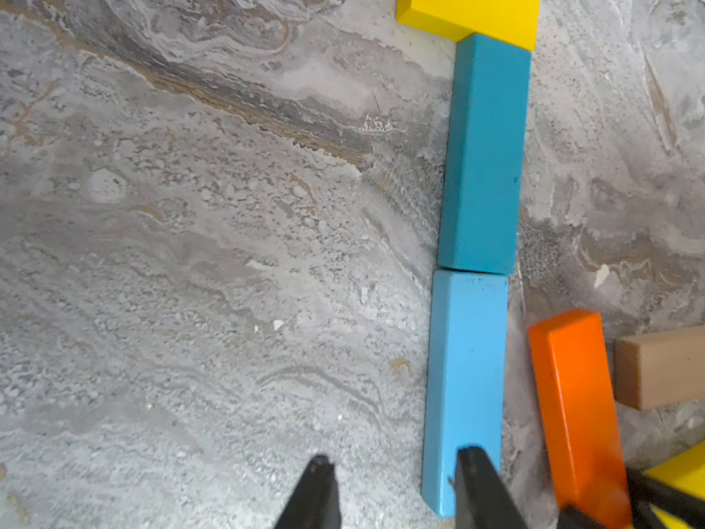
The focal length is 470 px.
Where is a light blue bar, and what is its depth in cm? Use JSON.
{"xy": [464, 375], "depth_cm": 18.4}
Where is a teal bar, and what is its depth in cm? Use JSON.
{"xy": [488, 156], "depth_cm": 19.0}
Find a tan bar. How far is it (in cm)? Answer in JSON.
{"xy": [682, 364], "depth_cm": 23.4}
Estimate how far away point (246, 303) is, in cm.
16.6
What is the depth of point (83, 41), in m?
0.148
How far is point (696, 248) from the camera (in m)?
0.263
